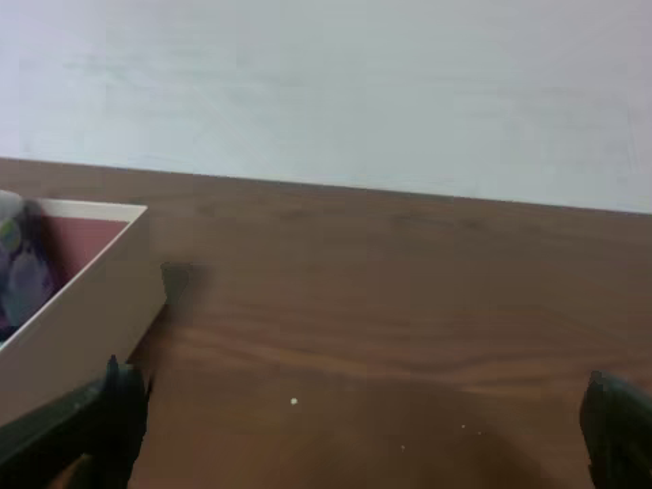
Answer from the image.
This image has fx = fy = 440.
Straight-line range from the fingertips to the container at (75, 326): 9.3 inches.
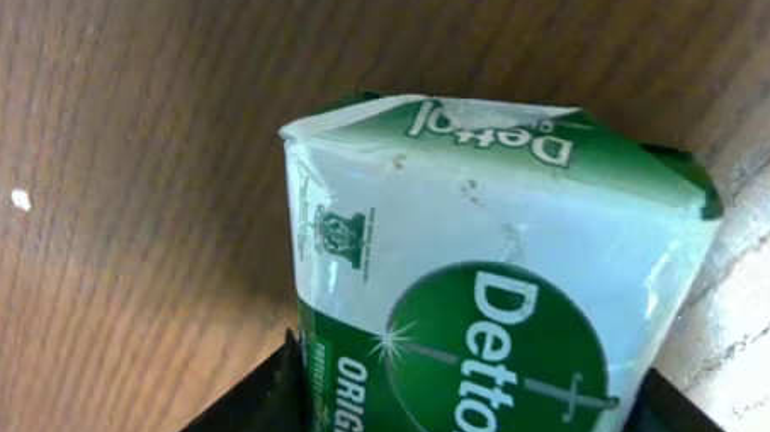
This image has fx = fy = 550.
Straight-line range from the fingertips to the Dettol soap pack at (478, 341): 1.2 inches.
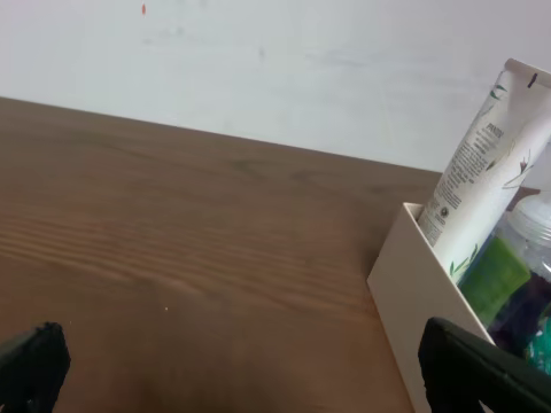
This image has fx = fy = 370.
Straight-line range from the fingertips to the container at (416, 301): 8.6 inches.
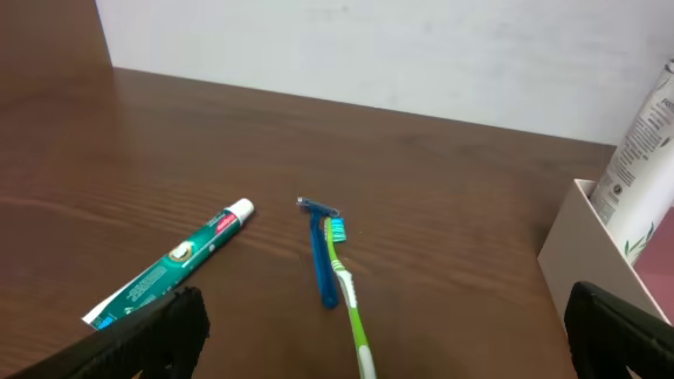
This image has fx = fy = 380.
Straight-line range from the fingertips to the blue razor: 9.4 inches.
